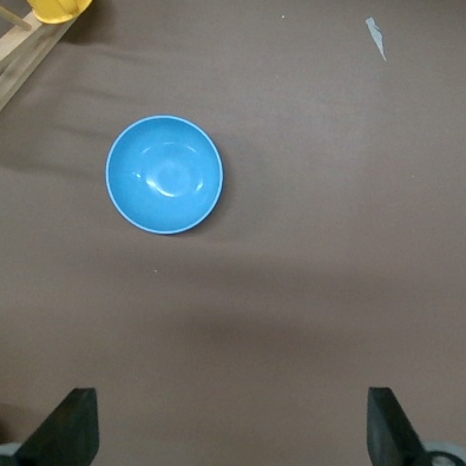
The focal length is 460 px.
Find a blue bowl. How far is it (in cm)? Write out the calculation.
Position in the image: (163, 161)
Opposite edges: (122, 133), (206, 216)
Size in the image = √((206 - 122)² + (216 - 133)²) = 118 px
Actual size ≈ 13.6 cm
Depth = focal length · actual size / size in the image = 460 · 13.6 / 118 = 53.0 cm
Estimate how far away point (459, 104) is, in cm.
55.7
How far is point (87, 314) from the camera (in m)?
0.592
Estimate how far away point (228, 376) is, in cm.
59.4
